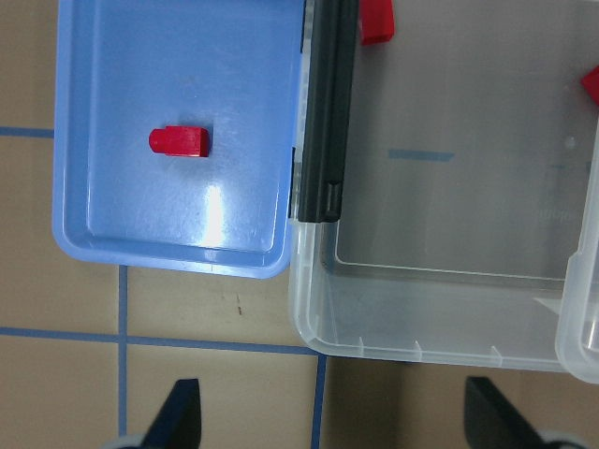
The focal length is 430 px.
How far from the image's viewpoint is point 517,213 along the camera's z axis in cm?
48.7

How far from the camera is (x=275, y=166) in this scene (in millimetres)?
485

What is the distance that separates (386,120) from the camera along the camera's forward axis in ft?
1.556

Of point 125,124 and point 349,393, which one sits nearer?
point 125,124

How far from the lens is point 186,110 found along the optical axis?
47.8 cm

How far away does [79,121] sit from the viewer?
0.470 metres

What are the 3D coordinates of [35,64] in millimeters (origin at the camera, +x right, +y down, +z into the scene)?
(-295, -176, 474)

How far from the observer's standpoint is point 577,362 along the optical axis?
0.331 meters

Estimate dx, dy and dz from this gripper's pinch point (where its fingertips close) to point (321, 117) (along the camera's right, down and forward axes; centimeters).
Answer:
(0.1, -13.4, 14.6)

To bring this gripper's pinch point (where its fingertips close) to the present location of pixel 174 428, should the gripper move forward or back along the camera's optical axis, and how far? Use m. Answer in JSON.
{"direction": "back", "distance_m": 0.045}

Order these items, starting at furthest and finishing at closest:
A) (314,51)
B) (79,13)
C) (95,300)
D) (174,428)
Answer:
(95,300)
(79,13)
(314,51)
(174,428)

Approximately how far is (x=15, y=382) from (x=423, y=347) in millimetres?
494

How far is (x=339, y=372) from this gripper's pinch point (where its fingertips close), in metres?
0.381

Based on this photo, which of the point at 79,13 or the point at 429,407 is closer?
the point at 79,13

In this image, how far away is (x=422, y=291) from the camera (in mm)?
485

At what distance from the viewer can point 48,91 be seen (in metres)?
0.477

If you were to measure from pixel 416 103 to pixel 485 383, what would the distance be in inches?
15.21

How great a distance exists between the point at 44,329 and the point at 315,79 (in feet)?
1.465

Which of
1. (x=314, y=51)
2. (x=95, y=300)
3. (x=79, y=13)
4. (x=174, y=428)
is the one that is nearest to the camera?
(x=174, y=428)

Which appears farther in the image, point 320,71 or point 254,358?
point 254,358

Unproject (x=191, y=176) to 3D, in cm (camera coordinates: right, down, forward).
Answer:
(-12.6, -5.4, 48.8)

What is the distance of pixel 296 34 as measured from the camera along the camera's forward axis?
0.464m

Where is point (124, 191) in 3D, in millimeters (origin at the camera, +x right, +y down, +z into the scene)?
(-202, -37, 491)

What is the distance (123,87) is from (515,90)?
1.403ft

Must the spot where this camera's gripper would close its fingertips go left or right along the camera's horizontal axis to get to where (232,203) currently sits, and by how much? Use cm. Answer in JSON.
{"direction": "left", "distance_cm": 9.2}

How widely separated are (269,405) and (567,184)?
0.431 meters

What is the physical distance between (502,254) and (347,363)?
220mm
